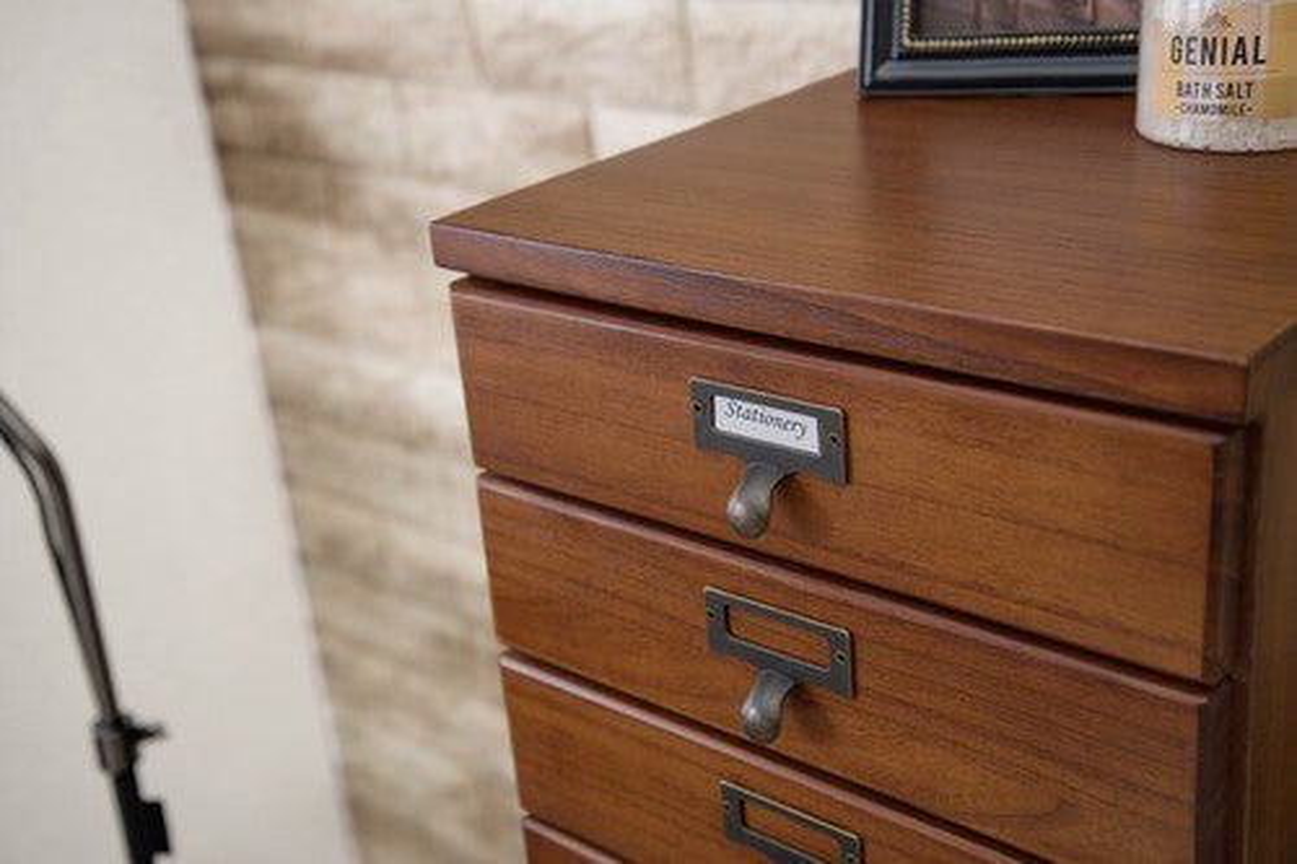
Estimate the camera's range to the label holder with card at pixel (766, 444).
1004 mm

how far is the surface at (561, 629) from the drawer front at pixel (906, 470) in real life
240 mm

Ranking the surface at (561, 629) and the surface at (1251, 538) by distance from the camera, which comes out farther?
the surface at (561, 629)

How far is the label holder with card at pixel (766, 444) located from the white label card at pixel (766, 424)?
9 mm

